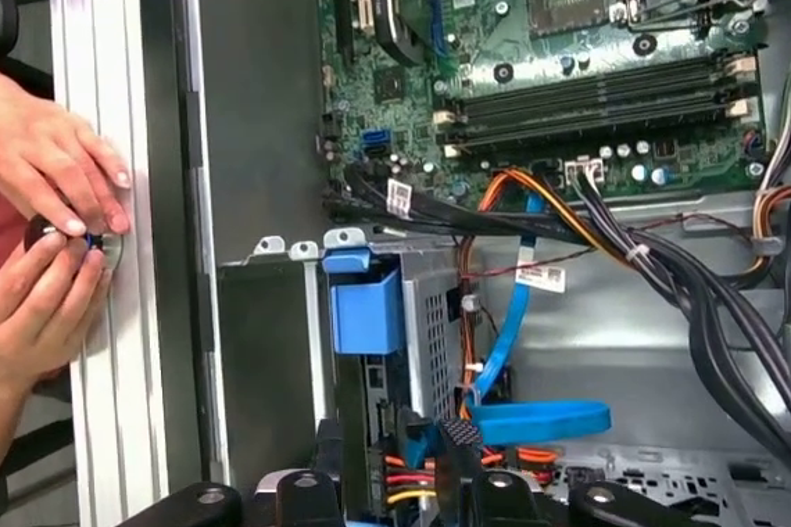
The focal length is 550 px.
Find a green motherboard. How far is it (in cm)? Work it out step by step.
Position in the image: (501, 49)
Edge pixels: (322, 51), (761, 39)
Span in pixels = sqrt((761 - 322)**2 + (51 - 39)**2) = 439 px
Actual span ~ 24.8 cm
Depth = focal length * actual span / span in pixels = 550 * 24.8 / 439 = 31.1 cm
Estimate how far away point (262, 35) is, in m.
0.297
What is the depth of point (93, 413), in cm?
49.2
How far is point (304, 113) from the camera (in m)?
0.344
